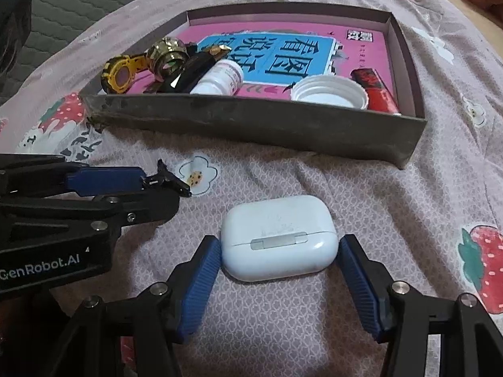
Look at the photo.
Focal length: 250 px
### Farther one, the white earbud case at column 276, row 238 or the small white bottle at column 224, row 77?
small white bottle

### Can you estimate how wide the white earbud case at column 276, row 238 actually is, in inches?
2.2

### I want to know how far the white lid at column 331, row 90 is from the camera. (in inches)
6.3

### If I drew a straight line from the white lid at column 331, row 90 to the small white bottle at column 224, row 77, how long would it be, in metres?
0.076

